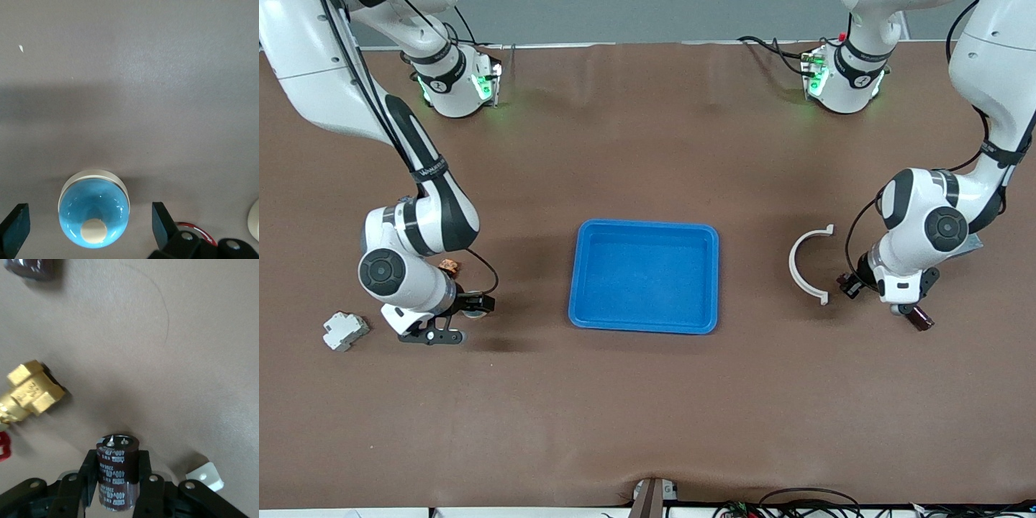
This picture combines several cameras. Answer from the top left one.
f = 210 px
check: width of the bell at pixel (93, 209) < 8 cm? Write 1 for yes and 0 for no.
1
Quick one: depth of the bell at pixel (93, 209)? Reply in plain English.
In this image, the depth of the bell at pixel (93, 209) is roughly 15.8 cm.
